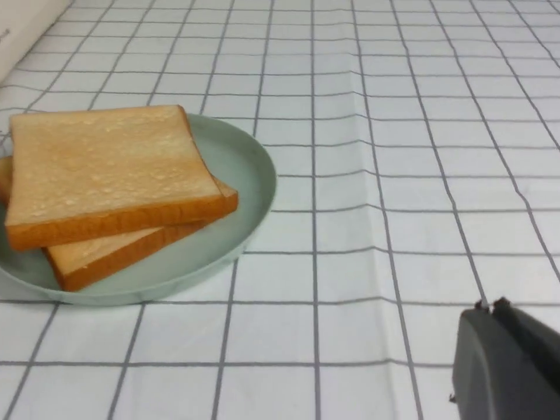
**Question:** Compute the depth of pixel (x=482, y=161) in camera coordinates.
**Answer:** Maybe 15.2 inches.

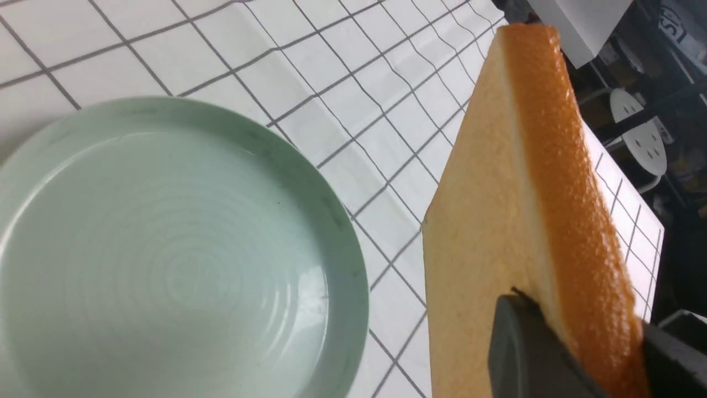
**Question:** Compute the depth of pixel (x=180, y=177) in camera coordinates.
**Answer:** Maybe 11.1 inches.

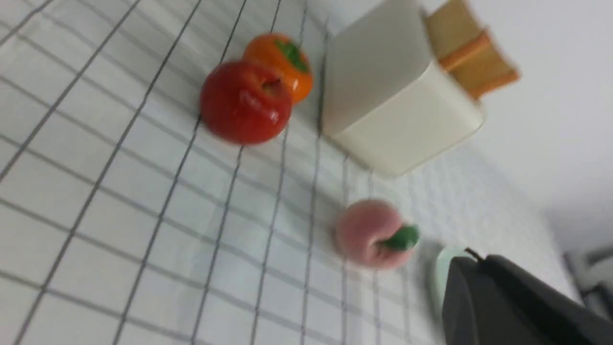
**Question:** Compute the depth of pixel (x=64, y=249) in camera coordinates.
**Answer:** Maybe 10.1 inches.

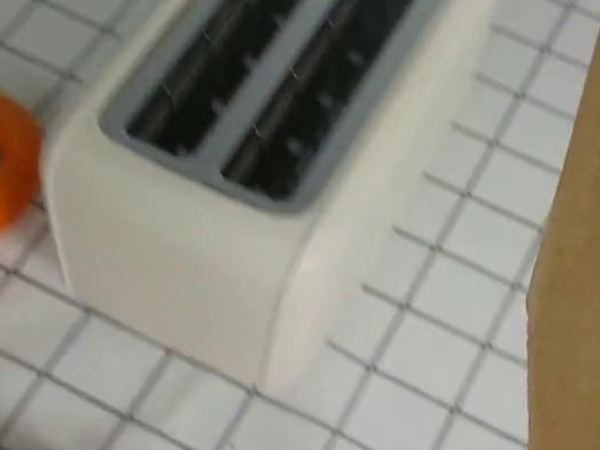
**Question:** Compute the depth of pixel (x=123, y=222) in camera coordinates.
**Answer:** Maybe 15.2 inches.

